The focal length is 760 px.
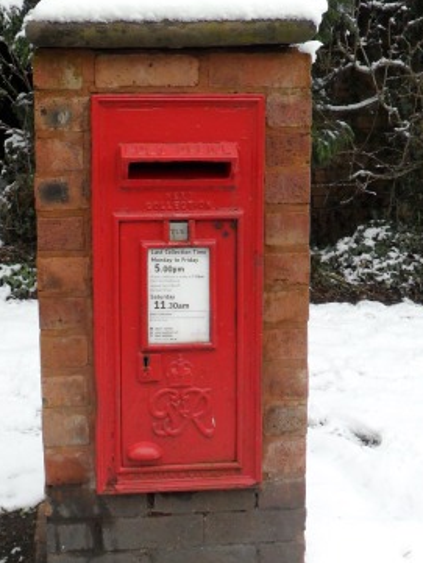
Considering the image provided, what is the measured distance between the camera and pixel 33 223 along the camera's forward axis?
5.82 m

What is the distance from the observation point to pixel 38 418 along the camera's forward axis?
3.69m

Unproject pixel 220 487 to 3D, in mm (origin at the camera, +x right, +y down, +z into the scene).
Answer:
(25, 596, 2328)

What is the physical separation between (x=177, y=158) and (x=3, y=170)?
4.31m

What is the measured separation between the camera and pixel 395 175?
584 centimetres

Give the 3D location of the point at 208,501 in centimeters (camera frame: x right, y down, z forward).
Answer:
(-1, 65, 238)

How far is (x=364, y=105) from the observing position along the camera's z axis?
5.80m

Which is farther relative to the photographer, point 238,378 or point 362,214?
point 362,214

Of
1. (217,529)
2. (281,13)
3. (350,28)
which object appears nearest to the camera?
(281,13)

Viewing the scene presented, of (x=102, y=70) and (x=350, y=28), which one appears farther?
(x=350, y=28)

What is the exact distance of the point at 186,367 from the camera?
2.22 meters

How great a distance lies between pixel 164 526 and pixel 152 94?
4.21 ft

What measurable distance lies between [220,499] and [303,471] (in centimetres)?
26

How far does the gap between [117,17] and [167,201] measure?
1.69ft

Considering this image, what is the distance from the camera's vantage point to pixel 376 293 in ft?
18.4

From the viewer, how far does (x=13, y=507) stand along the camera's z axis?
2.95 m

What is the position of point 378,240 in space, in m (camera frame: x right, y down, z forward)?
(1.30, -0.32, 6.02)

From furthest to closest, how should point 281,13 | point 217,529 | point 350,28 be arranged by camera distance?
point 350,28 → point 217,529 → point 281,13

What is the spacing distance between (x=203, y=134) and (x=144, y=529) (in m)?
1.19

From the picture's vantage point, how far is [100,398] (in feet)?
7.29

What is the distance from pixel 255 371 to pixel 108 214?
0.62 metres

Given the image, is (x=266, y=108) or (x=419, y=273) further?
(x=419, y=273)

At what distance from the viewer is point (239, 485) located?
233cm
